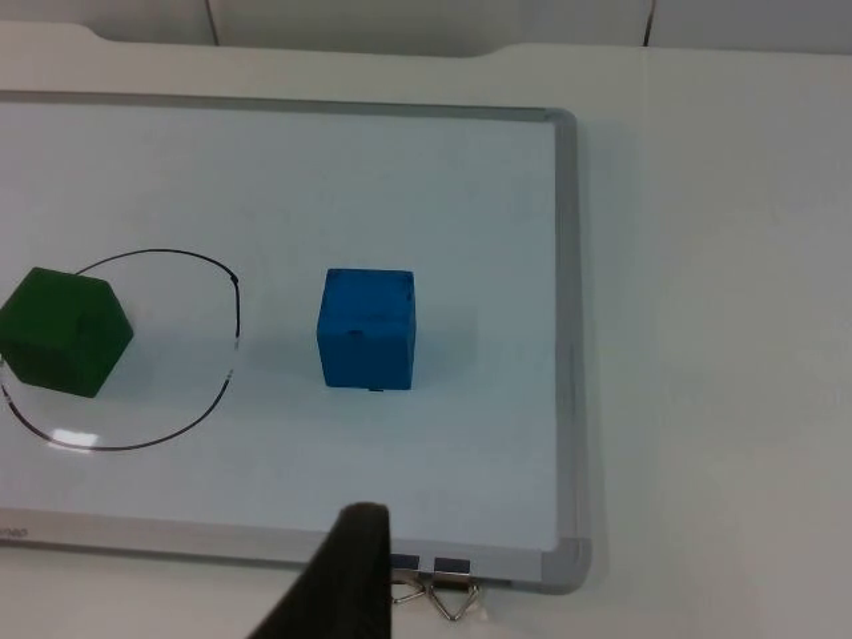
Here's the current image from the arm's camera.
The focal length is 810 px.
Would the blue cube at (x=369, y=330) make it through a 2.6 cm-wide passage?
Nope
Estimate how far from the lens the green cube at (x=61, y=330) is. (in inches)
Maybe 17.2 in.
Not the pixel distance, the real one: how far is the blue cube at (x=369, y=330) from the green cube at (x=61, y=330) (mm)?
165 mm or so.
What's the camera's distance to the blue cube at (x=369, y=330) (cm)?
Its depth is about 42.7 cm.
